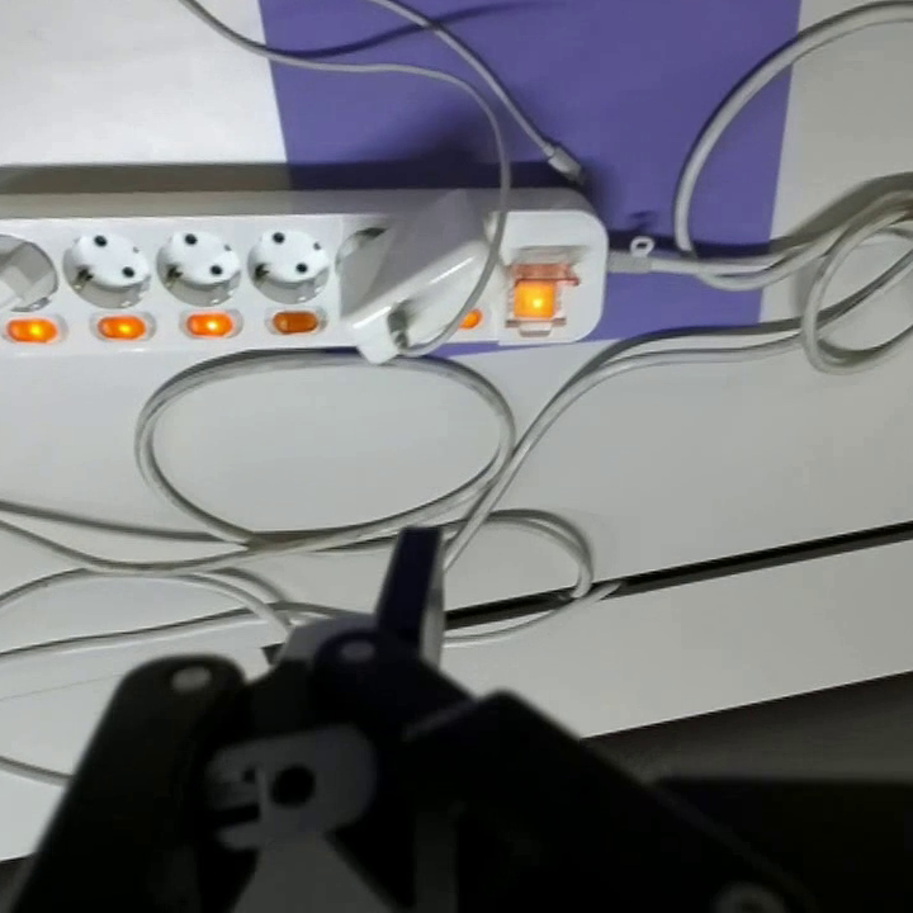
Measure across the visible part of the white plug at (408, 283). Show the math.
Real span ≈ 6.9 cm
Edge pixels: (346, 323), (484, 236)
Span in the image = √((484 − 346)² + (323 − 236)²) = 163 px
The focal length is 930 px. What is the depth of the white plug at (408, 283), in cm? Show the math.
Distance = focal length × real span / span in the image = 930 × 6.9 / 163 = 39.4 cm
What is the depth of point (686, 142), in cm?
48.4
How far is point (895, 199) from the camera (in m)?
0.51
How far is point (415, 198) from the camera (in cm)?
46.0
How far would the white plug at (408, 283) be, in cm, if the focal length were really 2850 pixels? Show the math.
Distance = focal length × real span / span in the image = 2850 × 6.9 / 163 = 120.6 cm
